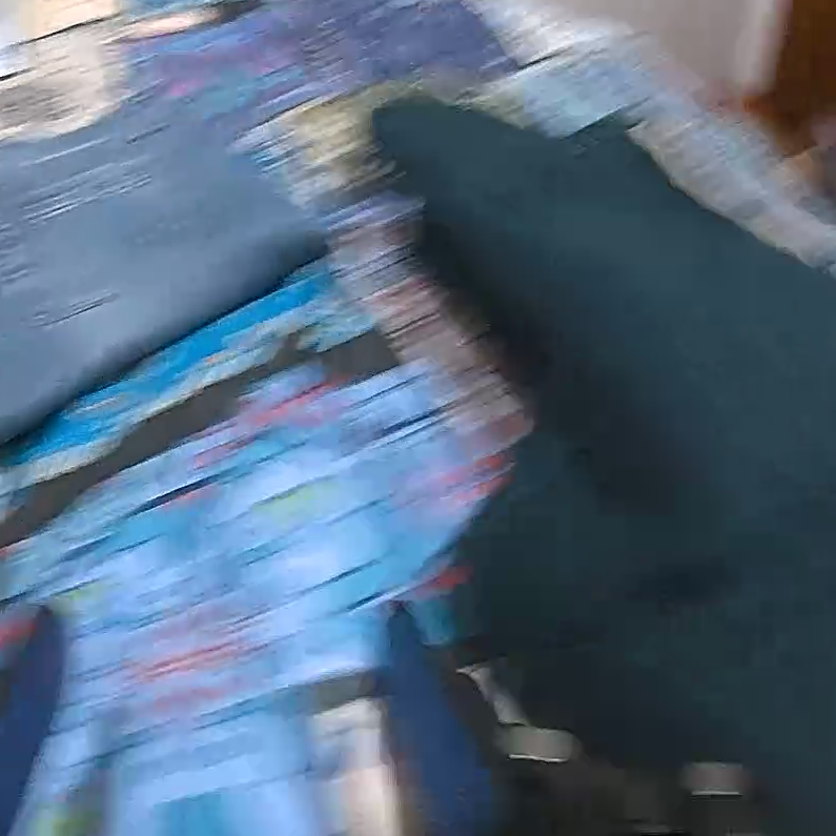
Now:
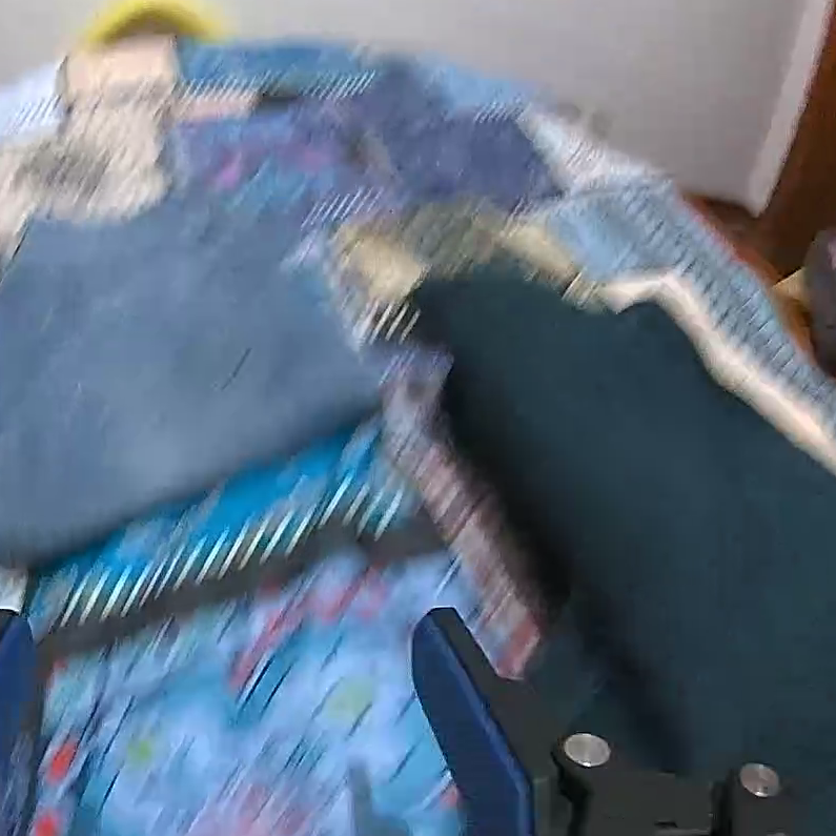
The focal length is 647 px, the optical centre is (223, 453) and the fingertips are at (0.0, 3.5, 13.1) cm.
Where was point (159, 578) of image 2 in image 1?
[112, 429]
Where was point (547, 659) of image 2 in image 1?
[523, 445]
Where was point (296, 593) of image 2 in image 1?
[246, 412]
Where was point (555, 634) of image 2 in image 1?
[533, 423]
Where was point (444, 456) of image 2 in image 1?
[400, 283]
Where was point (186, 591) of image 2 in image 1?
[139, 433]
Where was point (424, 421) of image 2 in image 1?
[379, 259]
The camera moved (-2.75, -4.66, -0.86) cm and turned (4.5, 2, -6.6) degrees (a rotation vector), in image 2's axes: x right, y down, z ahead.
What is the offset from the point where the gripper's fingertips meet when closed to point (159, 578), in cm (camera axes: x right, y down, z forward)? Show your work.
Same point in image 1: (112, 429)
Lens distortion: small
Corrected for the turn = (112, 429) rotated by (-4.5, -2, 6.6) degrees = (89, 466)
Parallax in y = 466 - 578 = -112 px
Pixels from centre = 466 - 453 = 13 px
Depth = (focal length * move down - pixels from centre * move ahead) / parallax = (647 * (-4.66) - 13 * (-0.86)) / (-112) = (-3015.02 - (-11.18)) / (-112) = -3003.84 / (-112) = 26.8 cm
Right of the camera = (x - centre x) * depth / focal length = (159 - 223) * 26.8 / 647 = -2.7 cm
Down from the camera = (y - centre y) * depth / focal length = (578 - 453) * 26.8 / 647 = 5.2 cm
Offset = (right, down, depth) - fingertips = (-2.7, 5.2, 26.8) - (0.0, 3.5, 13.1) = (-2.7, 1.7, 13.7) cm
Between the fingers? no
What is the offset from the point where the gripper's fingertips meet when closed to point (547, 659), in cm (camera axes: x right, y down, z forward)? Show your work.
Same point in image 1: (523, 445)
Lens distortion: too large to triangulate
Estimated depth ≈ 18.7 cm
Right of the camera ≈ 10.7 cm
Down from the camera ≈ 6.8 cm
Offset = (right, down, depth) - fingertips = (10.7, 6.8, 18.7) - (0.0, 3.5, 13.1) = (10.7, 3.3, 5.6) cm
Between the fingers? no
